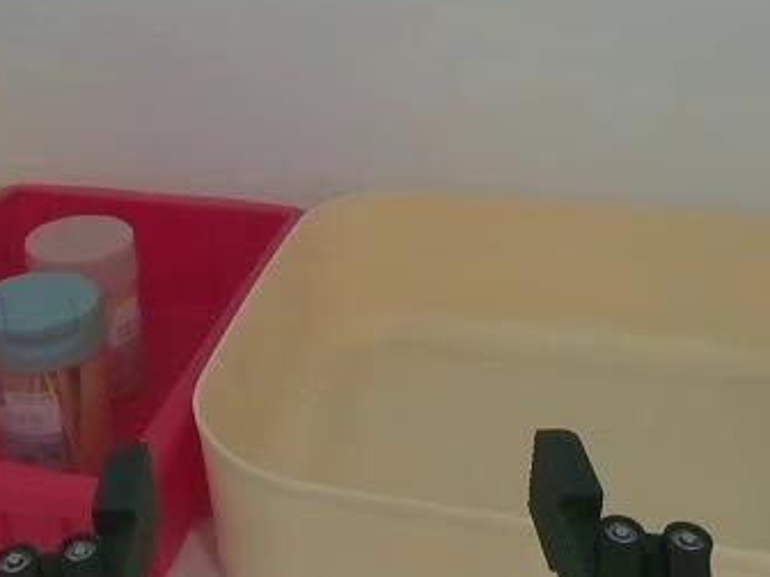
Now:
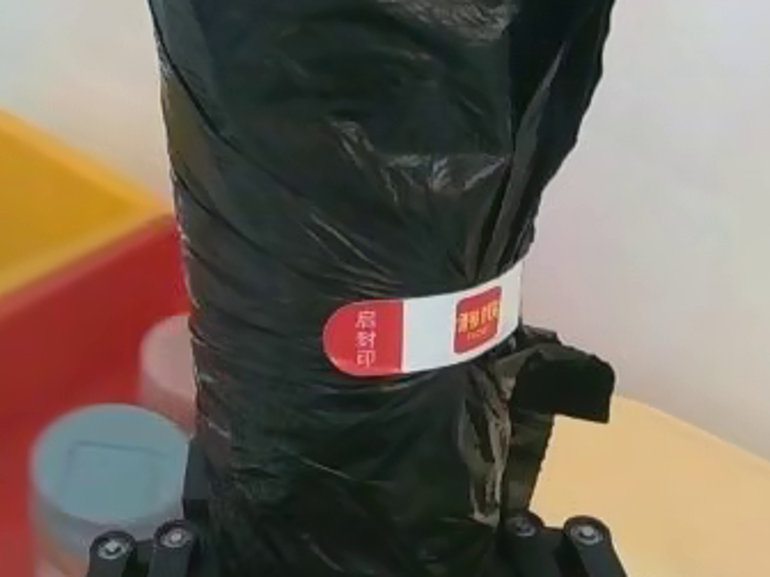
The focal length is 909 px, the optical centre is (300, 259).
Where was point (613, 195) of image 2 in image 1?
[328, 57]
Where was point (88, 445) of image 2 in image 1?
[11, 296]
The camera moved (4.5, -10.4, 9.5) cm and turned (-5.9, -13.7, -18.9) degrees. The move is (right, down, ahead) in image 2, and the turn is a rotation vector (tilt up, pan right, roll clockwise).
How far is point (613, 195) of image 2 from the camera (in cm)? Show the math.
Match in image 1: (328, 57)
Lens distortion: small
Without the rotation = (328, 57) rotated by (5.9, 13.7, 18.9) degrees = (638, 5)
Shift in y = 5 - 195 = -190 px
Pixels from centre = 5 - 259 = -254 px
Depth = (focal length × move down - pixels from centre × move ahead) / shift = (909 × (-10.4) - (-254) × 9.5) / (-190) = (-9453.6 - (-2413)) / (-190) = -7040.6 / (-190) = 37.1 cm
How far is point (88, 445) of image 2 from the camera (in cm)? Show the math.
Match in image 1: (11, 296)
Lens distortion: small
Without the rotation = (11, 296) rotated by (5.9, 13.7, 18.9) degrees = (251, 147)
Shift in y = 147 - 445 = -298 px
Pixels from centre = 147 - 259 = -112 px
Depth = (focal length × move down - pixels from centre × move ahead) / shift = (909 × (-10.4) - (-112) × 9.5) / (-298) = (-9453.6 - (-1064)) / (-298) = -8389.6 / (-298) = 28.2 cm
